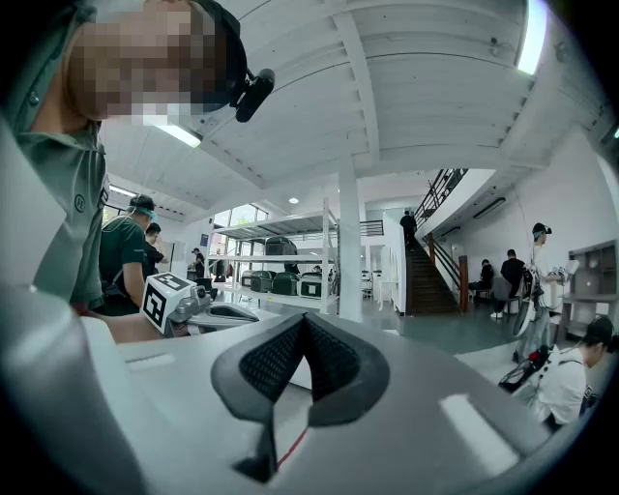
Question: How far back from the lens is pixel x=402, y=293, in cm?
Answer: Its depth is about 310.8 centimeters.

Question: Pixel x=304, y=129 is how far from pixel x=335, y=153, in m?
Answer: roughly 0.579 meters

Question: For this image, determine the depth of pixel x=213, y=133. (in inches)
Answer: Close to 56.3 inches.

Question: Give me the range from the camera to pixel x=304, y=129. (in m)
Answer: I'd say 1.486 meters.

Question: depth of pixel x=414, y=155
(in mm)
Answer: It's roughly 1632 millimeters from the lens.

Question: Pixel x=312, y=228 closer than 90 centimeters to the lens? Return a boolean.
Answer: False

